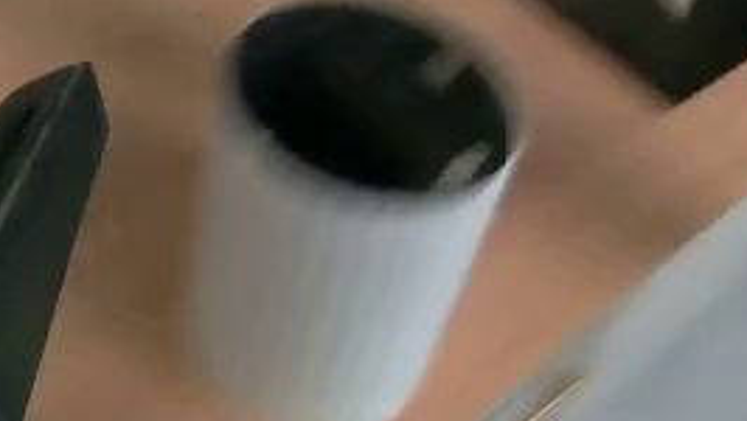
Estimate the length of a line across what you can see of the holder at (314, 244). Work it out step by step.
Actual size ≈ 21.8 cm
Endpoints: (244, 406), (414, 15)
Apparent size = √((414 − 244)² + (406 − 15)²) = 426 px
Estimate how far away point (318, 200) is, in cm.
35.9
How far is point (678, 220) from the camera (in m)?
0.680
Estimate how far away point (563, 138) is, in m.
0.712
